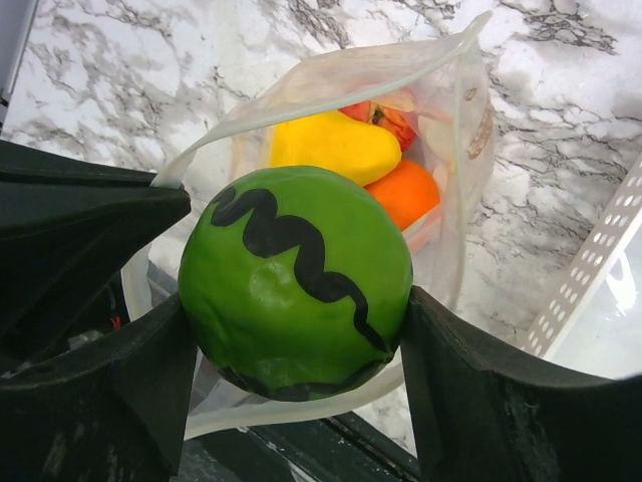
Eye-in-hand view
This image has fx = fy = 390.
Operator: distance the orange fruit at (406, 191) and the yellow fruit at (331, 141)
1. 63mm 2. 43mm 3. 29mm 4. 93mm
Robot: 1
